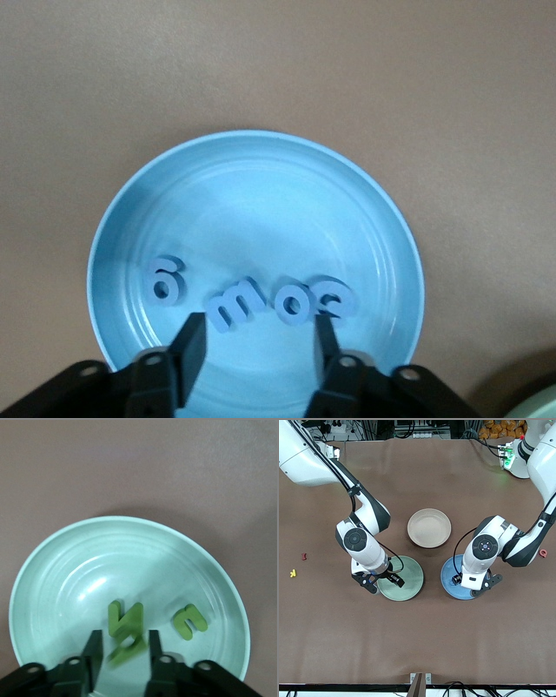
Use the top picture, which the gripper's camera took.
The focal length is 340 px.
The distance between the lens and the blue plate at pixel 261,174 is 196 mm.
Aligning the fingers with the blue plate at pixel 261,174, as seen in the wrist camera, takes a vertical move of 81 mm up.
